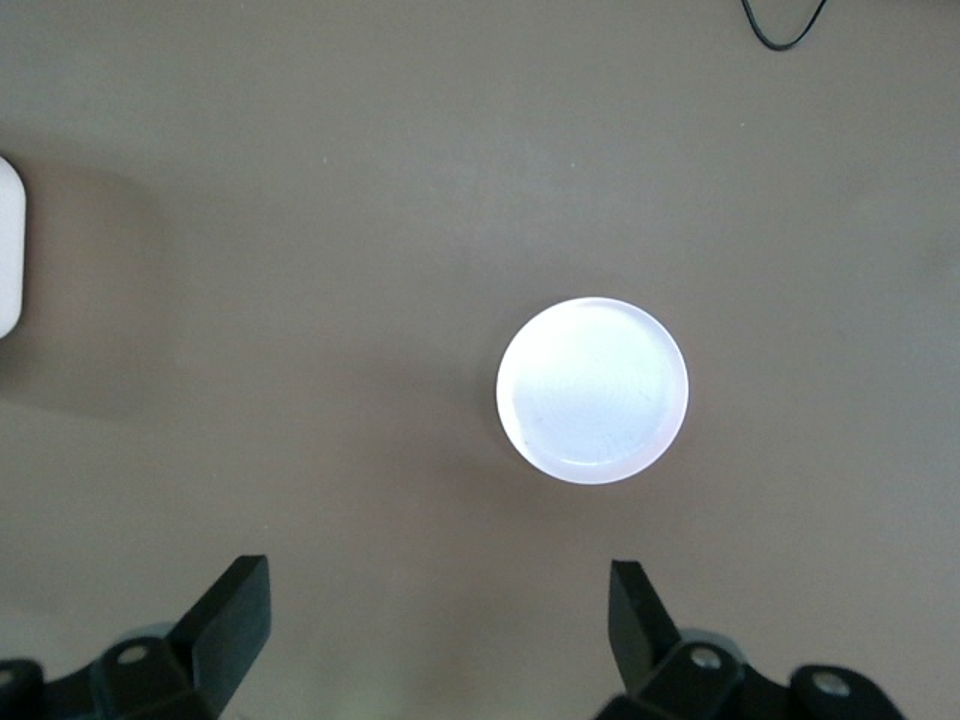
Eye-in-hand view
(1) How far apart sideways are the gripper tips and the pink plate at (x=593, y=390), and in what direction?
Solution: 12.2 cm right
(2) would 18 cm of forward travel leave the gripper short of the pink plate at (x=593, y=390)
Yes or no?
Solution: yes
